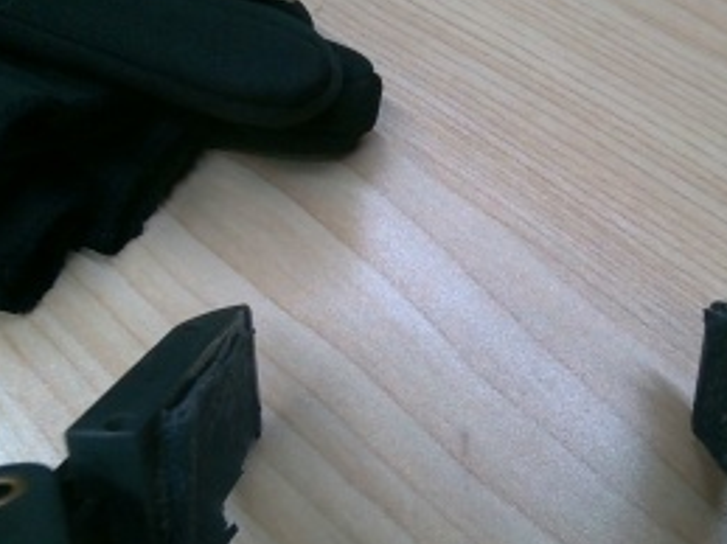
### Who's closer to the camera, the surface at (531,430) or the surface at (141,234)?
The surface at (531,430).

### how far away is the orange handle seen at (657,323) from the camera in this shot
No orange handle in view, so I can't say.

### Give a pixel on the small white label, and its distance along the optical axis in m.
The camera can't see the small white label from here.

